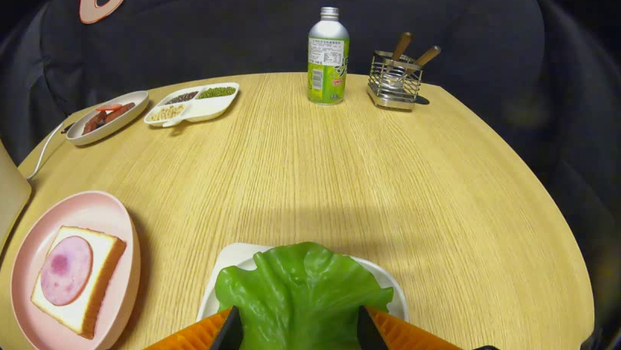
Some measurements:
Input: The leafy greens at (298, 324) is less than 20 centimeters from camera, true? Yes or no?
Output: yes
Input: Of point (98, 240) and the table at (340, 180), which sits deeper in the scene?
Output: table at (340, 180)
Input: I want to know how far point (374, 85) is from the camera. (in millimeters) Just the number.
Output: 403
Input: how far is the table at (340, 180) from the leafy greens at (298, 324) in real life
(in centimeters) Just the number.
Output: 17.3
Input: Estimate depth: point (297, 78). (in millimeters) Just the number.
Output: 531
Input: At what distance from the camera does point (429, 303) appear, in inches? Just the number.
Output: 5.8
